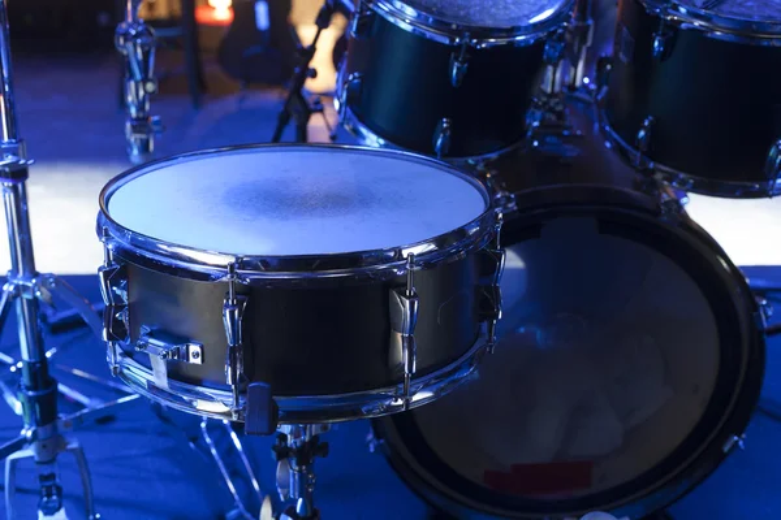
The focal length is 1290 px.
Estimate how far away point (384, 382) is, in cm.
122.6
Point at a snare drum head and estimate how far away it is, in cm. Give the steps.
Pixel: (293, 200)
Endpoints: (103, 203), (486, 198)
Apparent span = √((486 − 103)² + (203 − 198)²) = 383 px
Physical span ≈ 38.6 cm
Distance from the camera = focal length × physical span ÷ apparent span = 1290 × 38.6 ÷ 383 = 130.0 cm
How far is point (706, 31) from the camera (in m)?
1.59
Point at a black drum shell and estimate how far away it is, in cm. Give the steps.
Pixel: (310, 328)
Endpoints: (130, 328), (479, 325)
Apparent span = √((479 − 130)² + (328 − 325)²) = 349 px
Physical span ≈ 32.4 cm
Distance from the camera = focal length × physical span ÷ apparent span = 1290 × 32.4 ÷ 349 = 119.8 cm
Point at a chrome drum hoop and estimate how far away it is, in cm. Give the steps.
Pixel: (288, 264)
Endpoints: (104, 241), (491, 237)
Apparent span = √((491 − 104)² + (241 − 237)²) = 387 px
Physical span ≈ 35.0 cm
Distance from the camera = focal length × physical span ÷ apparent span = 1290 × 35.0 ÷ 387 = 116.7 cm
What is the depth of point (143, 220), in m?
1.24
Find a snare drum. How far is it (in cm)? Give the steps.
Pixel: (297, 282)
Endpoints: (106, 282), (496, 278)
Apparent span = √((496 − 106)² + (282 − 278)²) = 390 px
Physical span ≈ 36.8 cm
Distance from the camera = focal length × physical span ÷ apparent span = 1290 × 36.8 ÷ 390 = 121.7 cm
